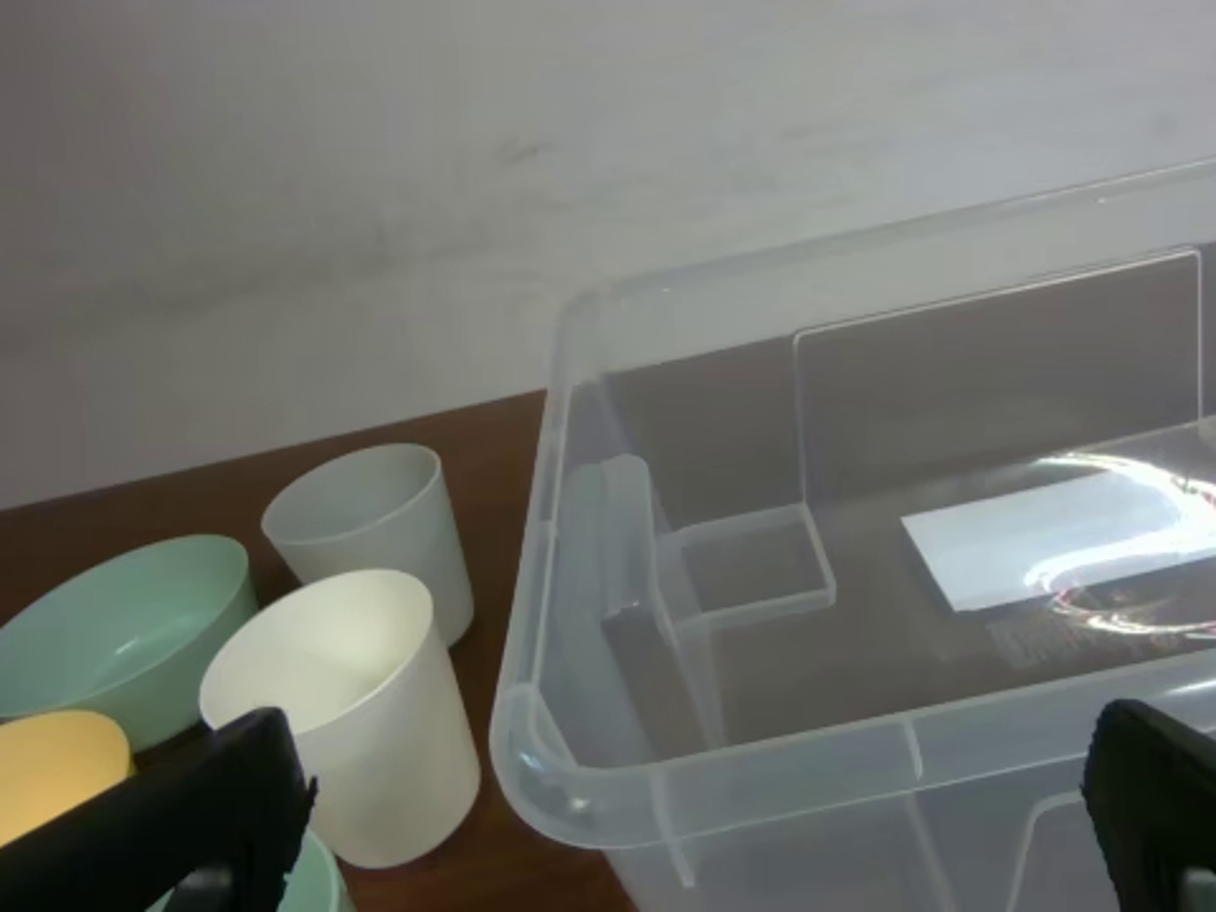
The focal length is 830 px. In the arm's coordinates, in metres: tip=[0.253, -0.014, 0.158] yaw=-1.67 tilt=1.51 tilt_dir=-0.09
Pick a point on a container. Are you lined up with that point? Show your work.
Container: at (1001, 464)
Where the gripper would land if it went straight down: below the picture
Offset right in the picture ≈ 0.121 m
Offset up in the picture ≈ 0.288 m
Picture right, in the arm's axes = (cos(yaw), sin(yaw)) = (cos(-1.67), sin(-1.67)) = (-0.099, -0.995)
Picture up, in the arm's axes = (-sin(yaw), cos(yaw)) = (0.995, -0.099)
Move = offset right × picture right + offset up × picture up = 0.121 × (-0.099, -0.995) + 0.288 × (0.995, -0.099) = (0.275, -0.149) m
Goal = tip + move = (0.253, -0.014) + (0.275, -0.149) = (0.528, -0.163) m
Distance to move = √(0.275² + (-0.149)²) = 0.313 m
Lined up (within 0.02 m)? 0.313 ≥ 0.02, so no
